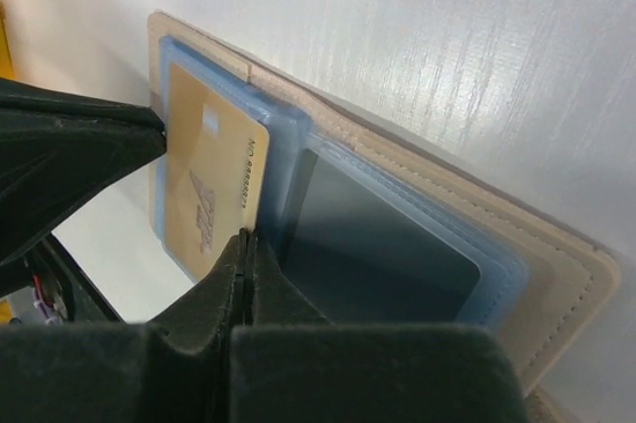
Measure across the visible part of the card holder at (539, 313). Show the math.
True size ≈ 15.2 cm
Edges: (160, 13), (578, 330)
Apparent size = √((578 − 160)² + (330 − 13)²) = 525 px
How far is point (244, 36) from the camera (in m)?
0.135
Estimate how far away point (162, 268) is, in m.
0.243
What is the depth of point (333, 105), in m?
0.119
